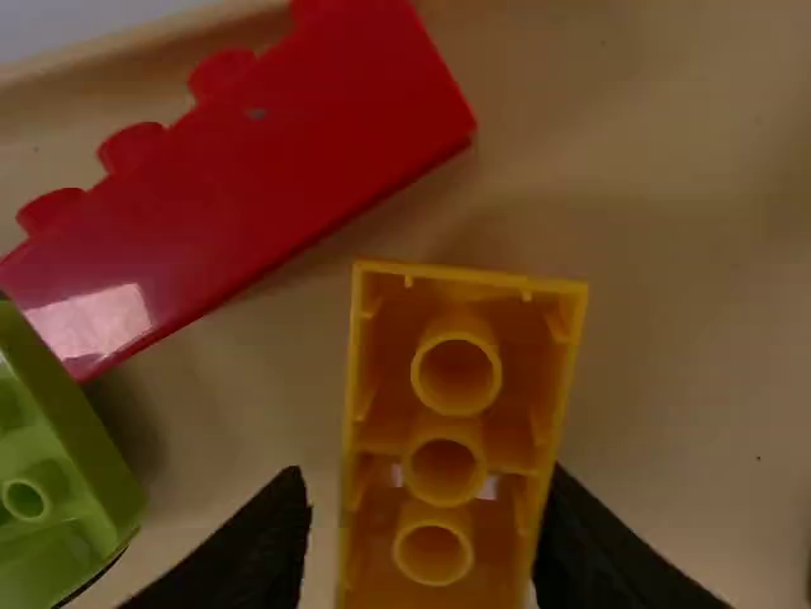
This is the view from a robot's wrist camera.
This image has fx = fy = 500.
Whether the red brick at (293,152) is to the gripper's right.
nope
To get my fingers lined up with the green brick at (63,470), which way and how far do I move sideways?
6.4 centimeters left
